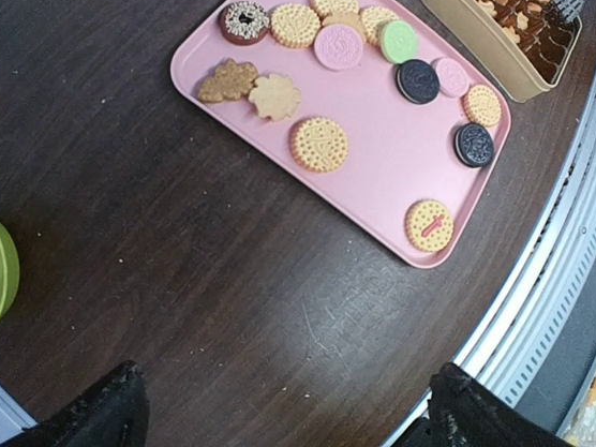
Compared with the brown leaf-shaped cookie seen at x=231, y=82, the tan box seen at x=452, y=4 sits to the right in the photo.
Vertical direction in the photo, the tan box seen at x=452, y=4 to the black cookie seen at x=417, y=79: down.
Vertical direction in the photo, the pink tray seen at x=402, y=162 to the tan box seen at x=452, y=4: up.
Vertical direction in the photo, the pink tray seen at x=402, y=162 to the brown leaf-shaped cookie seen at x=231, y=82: up.
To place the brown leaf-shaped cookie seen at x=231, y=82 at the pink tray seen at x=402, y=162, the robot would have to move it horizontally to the right in the image.
